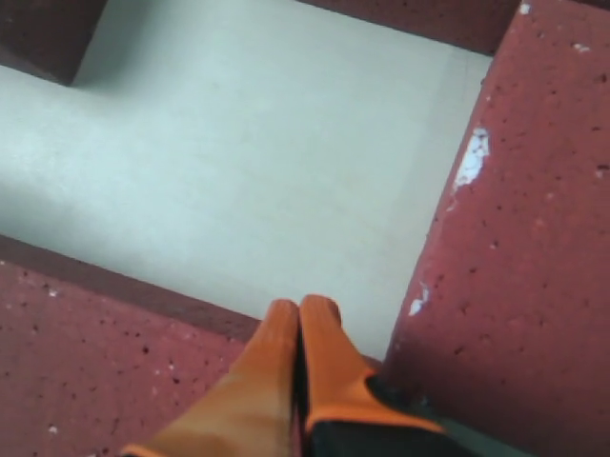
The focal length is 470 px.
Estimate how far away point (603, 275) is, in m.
0.119
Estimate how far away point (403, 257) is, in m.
0.175
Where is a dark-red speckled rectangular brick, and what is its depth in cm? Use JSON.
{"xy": [500, 338], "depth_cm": 12.0}
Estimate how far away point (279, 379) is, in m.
0.080
